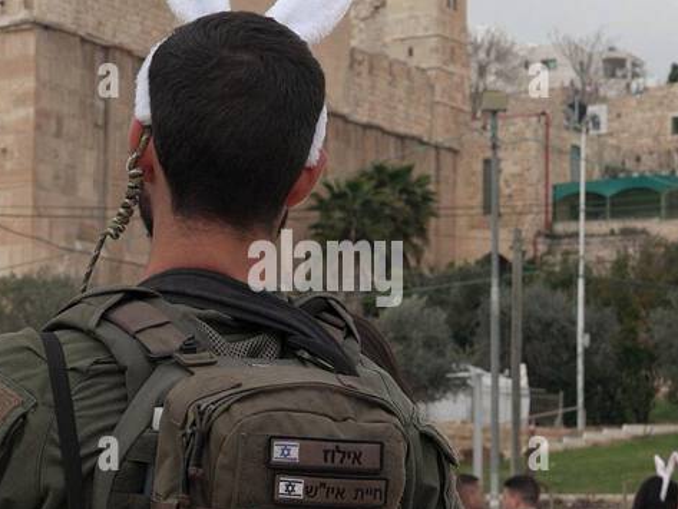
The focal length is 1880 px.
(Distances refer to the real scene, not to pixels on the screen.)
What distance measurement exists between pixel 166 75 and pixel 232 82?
8cm

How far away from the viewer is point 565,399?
50643 mm

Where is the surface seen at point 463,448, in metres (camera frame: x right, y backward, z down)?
(3.17, -47.51, 4.91)

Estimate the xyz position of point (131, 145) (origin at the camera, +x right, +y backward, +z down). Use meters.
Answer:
(-0.26, -2.39, -0.14)

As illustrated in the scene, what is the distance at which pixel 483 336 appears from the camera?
51.8 metres

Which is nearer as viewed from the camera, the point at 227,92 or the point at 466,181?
the point at 227,92

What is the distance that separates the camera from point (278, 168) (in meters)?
2.20

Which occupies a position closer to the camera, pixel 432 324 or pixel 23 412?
pixel 23 412

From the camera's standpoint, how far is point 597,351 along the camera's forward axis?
51298mm

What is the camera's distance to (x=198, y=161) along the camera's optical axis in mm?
2179

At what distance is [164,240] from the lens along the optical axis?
220 centimetres

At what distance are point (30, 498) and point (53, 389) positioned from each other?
12cm

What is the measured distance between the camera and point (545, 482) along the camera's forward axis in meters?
36.6

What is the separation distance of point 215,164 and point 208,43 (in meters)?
0.14

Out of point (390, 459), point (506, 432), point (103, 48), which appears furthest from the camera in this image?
point (103, 48)

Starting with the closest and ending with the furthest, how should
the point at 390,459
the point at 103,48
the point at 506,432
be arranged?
the point at 390,459 < the point at 506,432 < the point at 103,48

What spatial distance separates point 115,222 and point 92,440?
390mm

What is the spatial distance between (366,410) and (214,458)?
174 mm

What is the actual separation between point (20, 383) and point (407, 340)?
1786 inches

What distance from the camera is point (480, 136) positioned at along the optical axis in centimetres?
7444

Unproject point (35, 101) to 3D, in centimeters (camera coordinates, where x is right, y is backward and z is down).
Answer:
(-851, -5270, -429)

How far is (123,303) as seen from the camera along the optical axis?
2.07 meters

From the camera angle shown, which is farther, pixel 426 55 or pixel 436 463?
pixel 426 55
